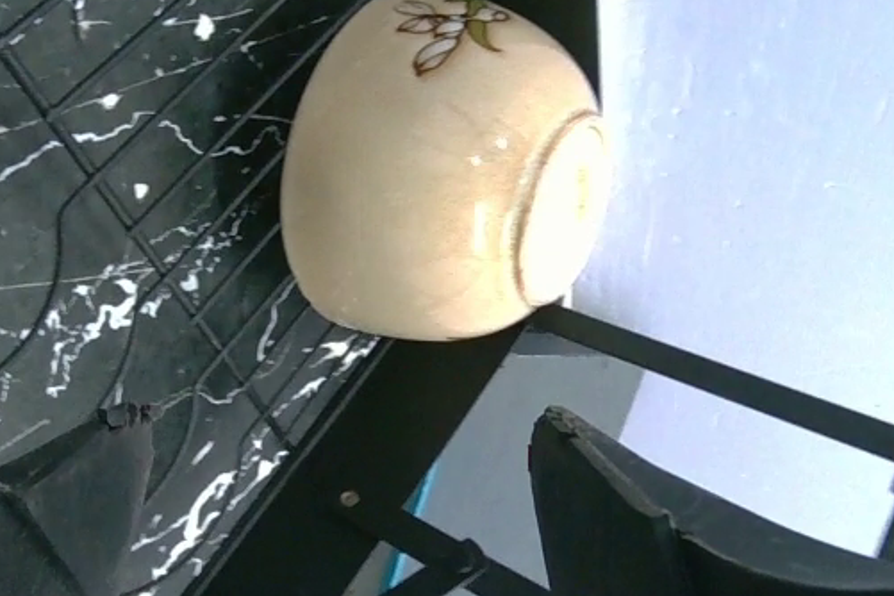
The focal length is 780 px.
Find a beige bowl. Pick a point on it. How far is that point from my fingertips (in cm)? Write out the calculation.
Where the fingertips would meet: pixel (335, 426), depth ≈ 14.9 cm
Beige bowl: pixel (445, 179), depth ≈ 21.3 cm
Forward = object depth - fingertip depth = 21.3 - 14.9 = 6.4 cm
Right of the fingertips ≈ 2.7 cm
Down from the fingertips ≈ -6.0 cm
Distance = √(forward² + right² + down²) = √(6.4² + 2.7² + (-6.0)²) = 9.2 cm
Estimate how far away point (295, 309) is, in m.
0.29
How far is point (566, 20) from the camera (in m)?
0.26
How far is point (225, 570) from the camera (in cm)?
26.5
